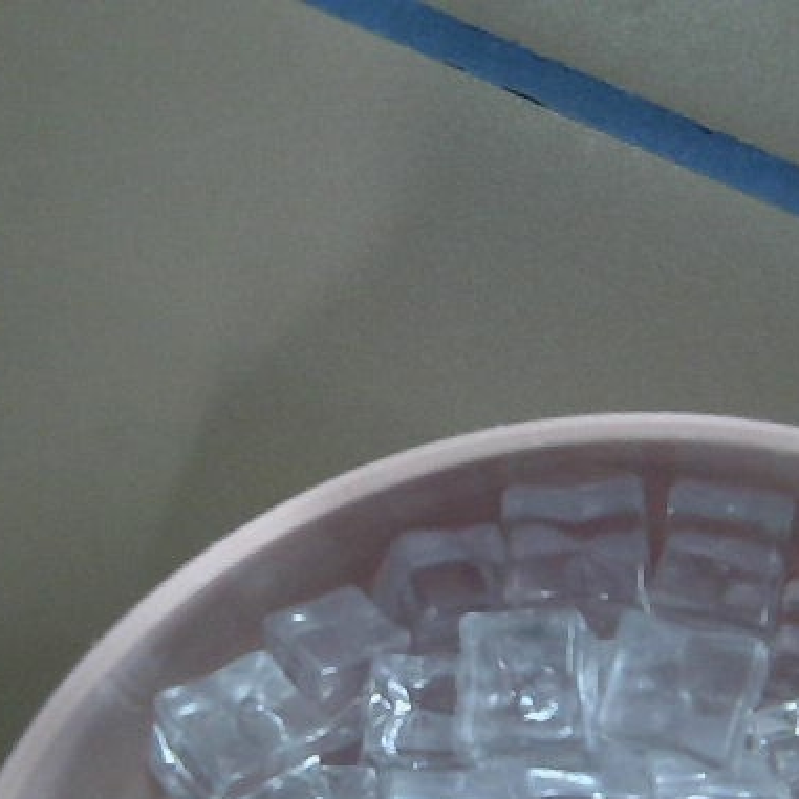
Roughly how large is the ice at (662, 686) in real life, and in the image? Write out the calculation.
Physical span ≈ 2.7 cm
Opposite edges: (607, 675), (753, 704)
Span in pixels = √((753 - 607)² + (704 - 675)²) = 149 px
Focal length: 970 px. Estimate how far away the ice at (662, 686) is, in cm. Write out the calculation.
Distance = focal length · physical span / span in pixels = 970 · 2.7 / 149 = 17.6 cm
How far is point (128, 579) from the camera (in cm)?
22.9
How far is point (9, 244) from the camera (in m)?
0.22
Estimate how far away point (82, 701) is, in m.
0.13
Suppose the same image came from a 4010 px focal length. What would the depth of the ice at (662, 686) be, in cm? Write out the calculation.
Distance = focal length · physical span / span in pixels = 4010 · 2.7 / 149 = 72.7 cm
